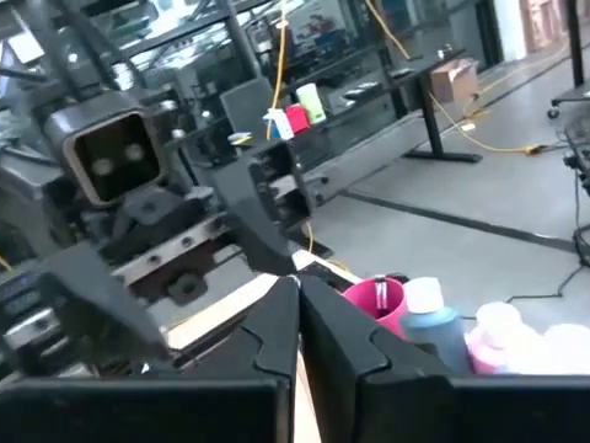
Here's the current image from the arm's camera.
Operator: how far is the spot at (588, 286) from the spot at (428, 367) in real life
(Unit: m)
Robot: That's roughly 1.9 meters.
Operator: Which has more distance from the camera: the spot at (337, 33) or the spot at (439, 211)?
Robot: The more distant is the spot at (337, 33).
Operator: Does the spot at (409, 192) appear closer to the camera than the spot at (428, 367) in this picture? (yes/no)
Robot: No
